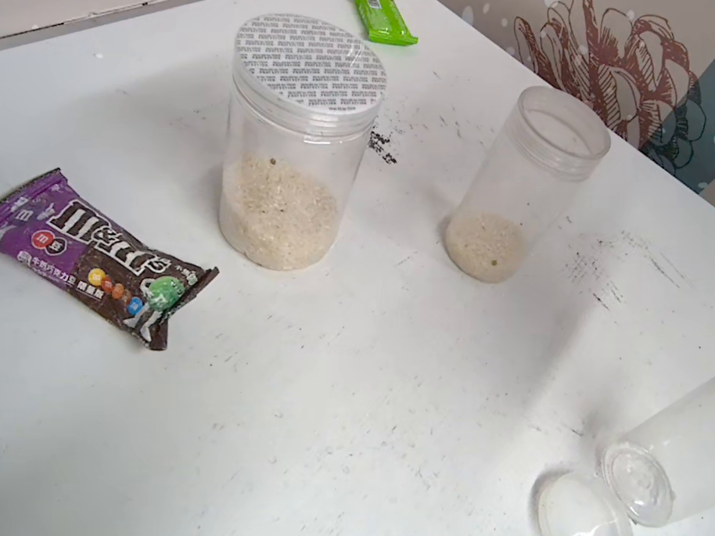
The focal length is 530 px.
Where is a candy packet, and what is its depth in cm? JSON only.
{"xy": [379, 10], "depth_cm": 57.2}
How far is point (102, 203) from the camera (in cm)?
34.0
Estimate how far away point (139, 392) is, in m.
0.28
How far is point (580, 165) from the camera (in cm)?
32.2
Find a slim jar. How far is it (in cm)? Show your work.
Position in the image: (551, 143)
Edges: (485, 160), (559, 214)
Size in pixels = √((559 − 485)² + (214 − 160)²) = 92 px
Physical size ≈ 6.0 cm
Distance from the camera = focal length × physical size / size in pixels = 530 × 6.0 / 92 = 34.6 cm
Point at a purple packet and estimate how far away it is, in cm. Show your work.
Position in the image: (40, 225)
Edges: (3, 197), (177, 308)
Size in pixels = √((177 − 3)² + (308 − 197)²) = 206 px
Physical size ≈ 12.0 cm
Distance from the camera = focal length × physical size / size in pixels = 530 × 12.0 / 206 = 30.9 cm
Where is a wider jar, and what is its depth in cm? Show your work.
Position in the image: (306, 72)
Edges: (227, 136), (365, 149)
Size in pixels = √((365 − 227)² + (149 − 136)²) = 139 px
Physical size ≈ 7.7 cm
Distance from the camera = focal length × physical size / size in pixels = 530 × 7.7 / 139 = 29.4 cm
